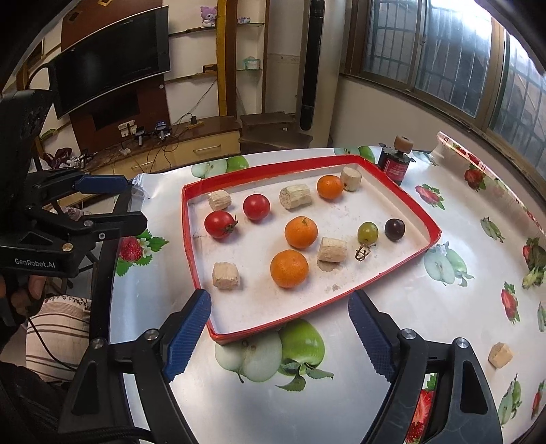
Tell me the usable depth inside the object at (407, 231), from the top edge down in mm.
about 28 mm
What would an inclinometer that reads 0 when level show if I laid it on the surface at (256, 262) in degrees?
about 2 degrees
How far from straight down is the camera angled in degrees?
about 44 degrees
